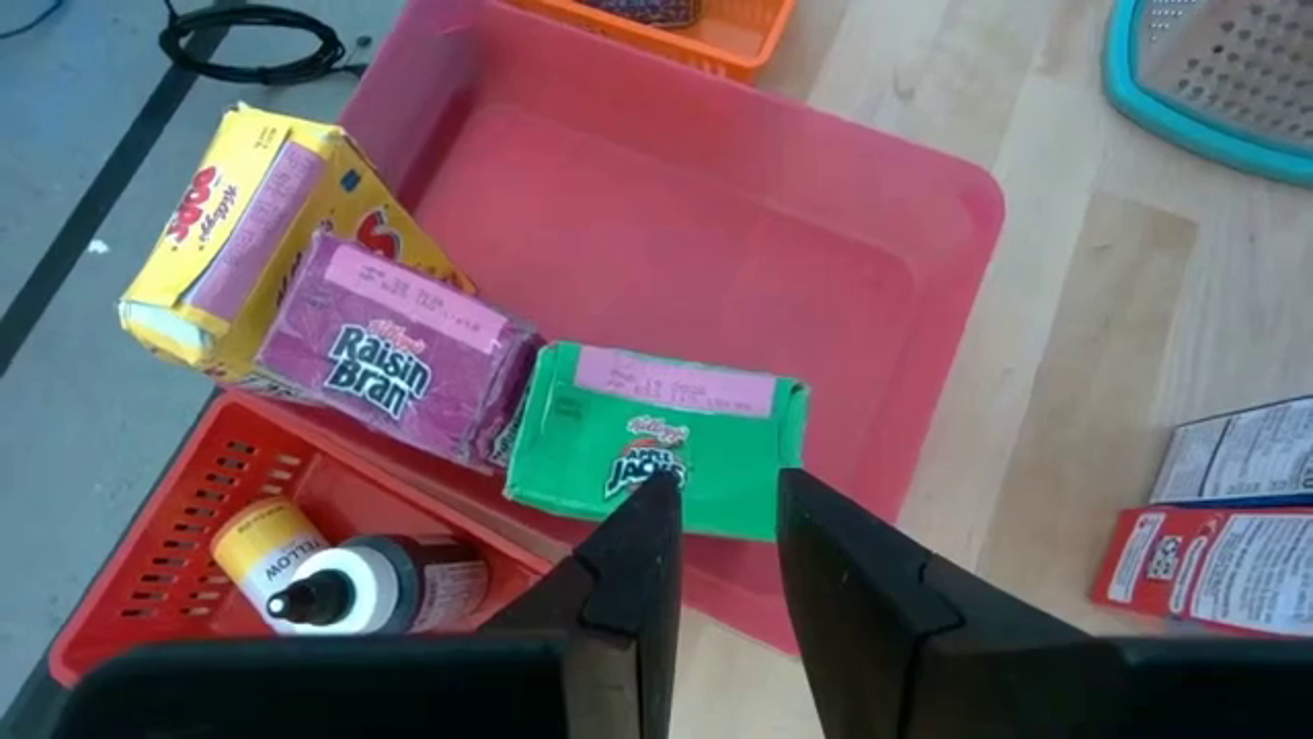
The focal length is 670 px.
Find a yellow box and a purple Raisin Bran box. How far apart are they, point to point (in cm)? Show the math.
Yellow box: pixel (284, 183), depth ≈ 18.5 cm
Purple Raisin Bran box: pixel (390, 345), depth ≈ 17.9 cm
Gap across the image ≈ 5.7 cm
Depth gap = 18.5 - 17.9 = 0.6 cm
Distance = √(gap across the image² + depth gap²) = √(5.7² + 0.6²) = 5.7 cm
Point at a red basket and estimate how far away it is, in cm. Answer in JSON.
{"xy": [161, 596], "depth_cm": 25.3}
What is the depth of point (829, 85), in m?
0.327
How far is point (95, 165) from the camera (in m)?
1.291
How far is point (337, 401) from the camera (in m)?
0.177
